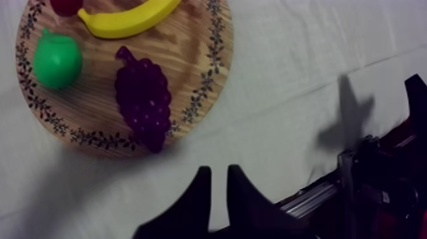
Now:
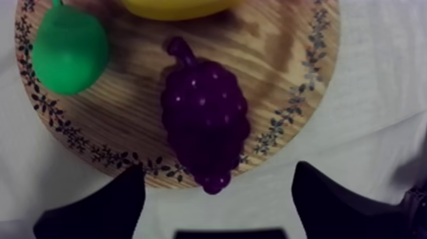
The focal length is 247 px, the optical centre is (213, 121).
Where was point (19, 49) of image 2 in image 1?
[19, 64]
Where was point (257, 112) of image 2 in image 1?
[180, 93]
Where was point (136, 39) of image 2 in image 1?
[98, 53]
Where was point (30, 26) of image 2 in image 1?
[27, 48]
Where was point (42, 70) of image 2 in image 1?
[41, 67]
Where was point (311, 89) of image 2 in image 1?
[217, 72]
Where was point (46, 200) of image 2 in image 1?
[34, 185]
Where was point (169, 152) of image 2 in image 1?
[124, 128]
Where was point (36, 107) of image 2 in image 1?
[30, 105]
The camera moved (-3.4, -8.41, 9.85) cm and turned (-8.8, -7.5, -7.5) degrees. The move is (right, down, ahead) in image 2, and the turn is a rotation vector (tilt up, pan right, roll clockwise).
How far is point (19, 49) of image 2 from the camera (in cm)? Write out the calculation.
In image 1: (19, 64)
Lens distortion: too large to triangulate
Depth ≈ 18.2 cm
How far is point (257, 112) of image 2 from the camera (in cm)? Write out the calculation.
In image 1: (180, 93)
Lens distortion: small
Corrected for the turn = (180, 93) rotated by (8.8, 7.5, 7.5) degrees = (219, 52)
Parallax in y = 52 − 112 = -60 px
Pixels from centre = 52 − 121 = -69 px
Depth = (focal length × move down − pixels from centre × move ahead) / parallax = (247 × (-8.41) − (-69) × 9.85) / (-60) = (-2077.27 − (-679.65)) / (-60) = -1397.62 / (-60) = 23.3 cm
